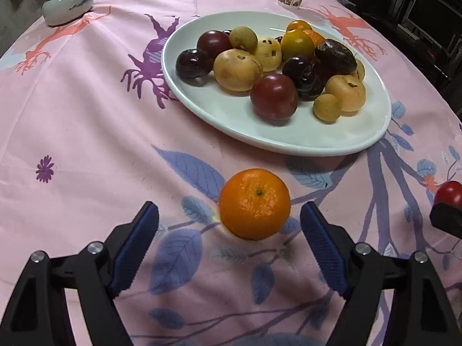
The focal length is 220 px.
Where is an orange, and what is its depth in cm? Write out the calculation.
Location: (255, 203)
Edges: (218, 204), (291, 204)
Apparent size = 291 - 218 = 73 px
Real size ≈ 4.4 cm
Distance from the camera = focal length × real size / apparent size = 220 × 4.4 / 73 = 13.3 cm
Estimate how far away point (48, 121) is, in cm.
17.8
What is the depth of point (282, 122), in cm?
19.3
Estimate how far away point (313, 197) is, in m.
0.159
